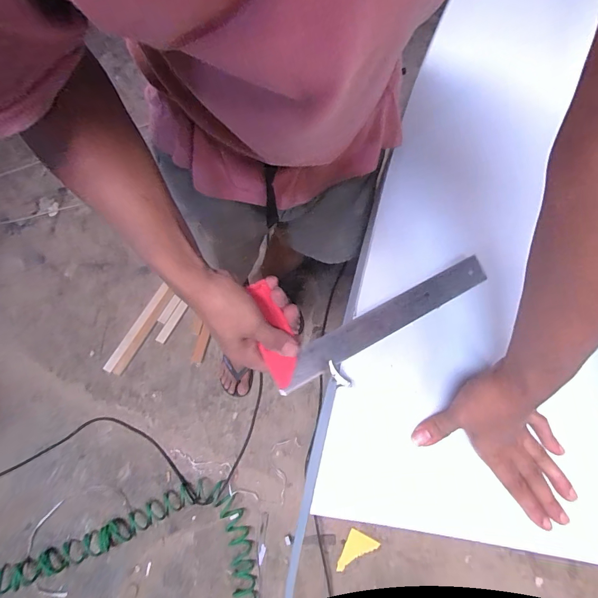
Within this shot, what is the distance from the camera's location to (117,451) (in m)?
1.09

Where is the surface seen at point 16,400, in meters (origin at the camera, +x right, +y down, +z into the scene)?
(-0.860, 0.308, 1.082)

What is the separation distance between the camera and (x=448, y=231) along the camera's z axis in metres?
0.51

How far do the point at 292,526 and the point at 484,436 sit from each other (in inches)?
34.46

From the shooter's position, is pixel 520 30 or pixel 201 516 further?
pixel 201 516

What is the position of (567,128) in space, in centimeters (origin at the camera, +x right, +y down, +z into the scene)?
(15.9, -10.1, 21.1)

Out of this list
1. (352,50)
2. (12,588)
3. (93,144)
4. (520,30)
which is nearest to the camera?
(352,50)

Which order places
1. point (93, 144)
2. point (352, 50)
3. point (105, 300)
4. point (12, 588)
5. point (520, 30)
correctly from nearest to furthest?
point (352, 50) → point (93, 144) → point (520, 30) → point (12, 588) → point (105, 300)

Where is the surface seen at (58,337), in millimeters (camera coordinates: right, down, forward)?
(-800, 129, 1183)

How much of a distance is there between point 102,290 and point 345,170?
1.07 metres

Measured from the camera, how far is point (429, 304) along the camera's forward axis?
1.459 feet

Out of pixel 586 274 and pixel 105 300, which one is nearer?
pixel 586 274

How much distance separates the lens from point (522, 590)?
3.120 ft

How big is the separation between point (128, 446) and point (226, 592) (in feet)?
1.63

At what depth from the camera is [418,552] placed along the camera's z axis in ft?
3.12

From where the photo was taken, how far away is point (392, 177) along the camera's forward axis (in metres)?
0.53

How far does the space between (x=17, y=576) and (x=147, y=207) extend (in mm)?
1181

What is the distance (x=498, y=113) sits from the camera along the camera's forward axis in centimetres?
68.1

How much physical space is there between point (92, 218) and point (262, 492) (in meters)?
1.23

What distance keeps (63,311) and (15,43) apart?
120.1 centimetres

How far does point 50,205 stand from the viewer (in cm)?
132.3

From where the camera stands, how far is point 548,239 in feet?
0.83
